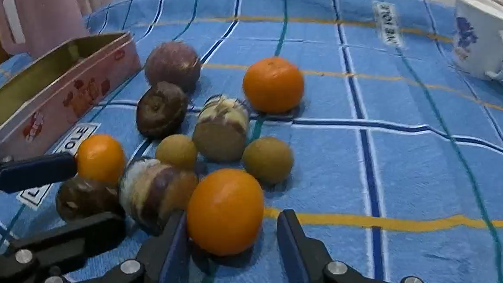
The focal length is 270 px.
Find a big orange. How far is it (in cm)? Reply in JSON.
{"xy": [226, 211], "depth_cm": 10.4}
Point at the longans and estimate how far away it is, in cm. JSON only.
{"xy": [267, 159], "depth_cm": 14.0}
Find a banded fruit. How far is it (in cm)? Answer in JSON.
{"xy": [159, 192], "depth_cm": 11.6}
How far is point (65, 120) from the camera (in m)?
0.219
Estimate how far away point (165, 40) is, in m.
0.368
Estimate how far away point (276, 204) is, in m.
0.138
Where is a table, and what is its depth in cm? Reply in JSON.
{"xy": [423, 153], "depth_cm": 14.2}
